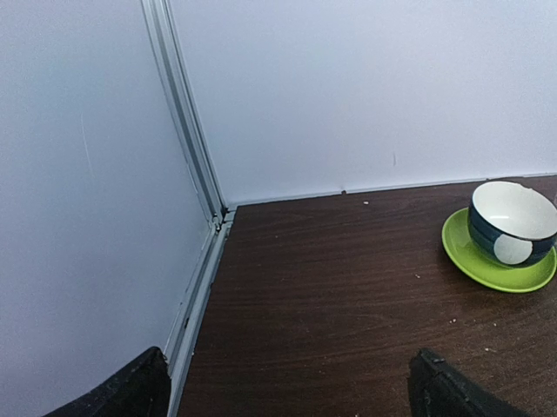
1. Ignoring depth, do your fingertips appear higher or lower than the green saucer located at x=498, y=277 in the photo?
lower
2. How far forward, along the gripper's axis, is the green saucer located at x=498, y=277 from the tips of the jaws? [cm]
~14.2 centimetres
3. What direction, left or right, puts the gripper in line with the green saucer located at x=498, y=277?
right
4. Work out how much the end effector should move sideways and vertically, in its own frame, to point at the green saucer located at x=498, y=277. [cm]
22.4 centimetres to the right, 7.5 centimetres down
